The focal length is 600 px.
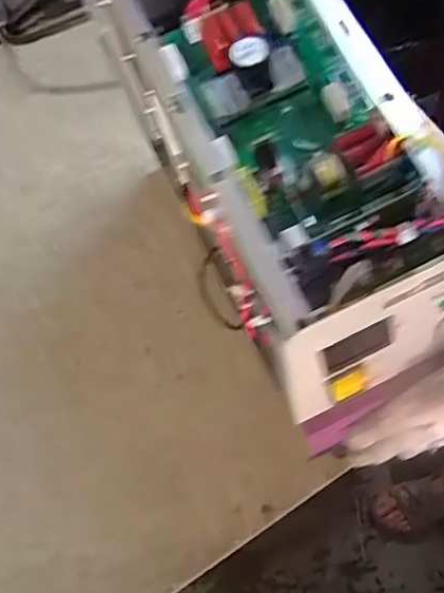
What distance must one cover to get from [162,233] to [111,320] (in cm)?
10.5

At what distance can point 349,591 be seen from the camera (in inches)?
41.97

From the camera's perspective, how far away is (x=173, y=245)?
63.6cm

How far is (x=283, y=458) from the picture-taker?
0.516m

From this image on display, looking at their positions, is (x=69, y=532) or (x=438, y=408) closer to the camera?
(x=438, y=408)

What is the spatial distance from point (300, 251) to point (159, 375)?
26.2cm

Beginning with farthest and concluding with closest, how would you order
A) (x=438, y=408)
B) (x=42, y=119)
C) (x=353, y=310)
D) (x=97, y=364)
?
(x=42, y=119), (x=97, y=364), (x=438, y=408), (x=353, y=310)

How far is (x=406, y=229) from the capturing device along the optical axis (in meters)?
0.315

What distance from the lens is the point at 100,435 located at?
1.781 ft

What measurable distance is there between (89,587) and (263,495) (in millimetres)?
161

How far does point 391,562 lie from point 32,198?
0.900m

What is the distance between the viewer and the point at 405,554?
3.524ft

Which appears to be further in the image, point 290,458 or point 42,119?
point 42,119

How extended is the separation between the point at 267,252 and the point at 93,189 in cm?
35.9

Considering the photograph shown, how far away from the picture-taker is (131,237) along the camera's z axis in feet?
2.114

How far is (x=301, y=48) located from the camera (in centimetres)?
43.1

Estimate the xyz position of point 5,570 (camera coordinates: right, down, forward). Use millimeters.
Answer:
(-177, 226, 490)

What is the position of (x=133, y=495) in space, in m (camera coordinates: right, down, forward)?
(-0.077, 0.174, 0.515)

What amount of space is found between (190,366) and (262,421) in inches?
3.45

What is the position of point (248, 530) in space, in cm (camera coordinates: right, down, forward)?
(2.2, 19.9, 48.5)

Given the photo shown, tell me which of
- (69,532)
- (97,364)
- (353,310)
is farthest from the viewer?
(97,364)

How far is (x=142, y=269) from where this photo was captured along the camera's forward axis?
2.062ft
